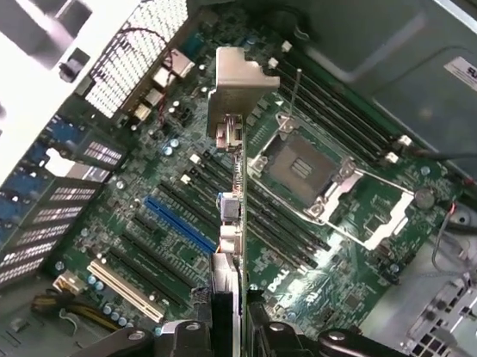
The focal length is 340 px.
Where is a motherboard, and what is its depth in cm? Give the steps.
Location: (323, 258)
Opposite edges: (125, 123), (369, 310)
Size in the image = √((369 − 125)² + (310 − 123)²) = 307 px
True size ≈ 30.1 cm
Distance = focal length × true size ÷ size in the image = 340 × 30.1 ÷ 307 = 33.3 cm
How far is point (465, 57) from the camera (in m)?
0.214
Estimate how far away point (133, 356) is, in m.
0.094
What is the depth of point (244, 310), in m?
0.134
